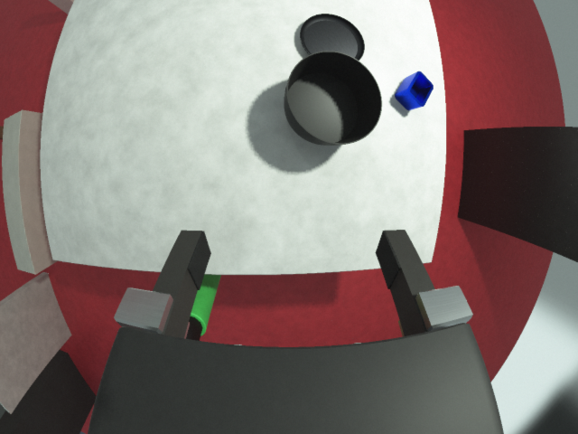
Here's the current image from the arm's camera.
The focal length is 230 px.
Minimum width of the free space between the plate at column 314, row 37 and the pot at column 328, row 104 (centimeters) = 1.2
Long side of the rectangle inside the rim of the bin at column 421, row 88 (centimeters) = 7.2
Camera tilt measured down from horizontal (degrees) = 75
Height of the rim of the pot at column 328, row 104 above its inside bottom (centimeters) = 9.9
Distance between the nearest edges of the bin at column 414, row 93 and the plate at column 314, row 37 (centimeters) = 12.3
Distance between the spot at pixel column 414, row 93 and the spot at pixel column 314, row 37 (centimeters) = 28.9
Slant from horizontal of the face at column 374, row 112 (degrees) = 88
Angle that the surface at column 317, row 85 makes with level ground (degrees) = 0
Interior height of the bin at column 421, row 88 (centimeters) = 4.9
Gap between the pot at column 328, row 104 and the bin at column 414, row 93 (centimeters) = 10.9
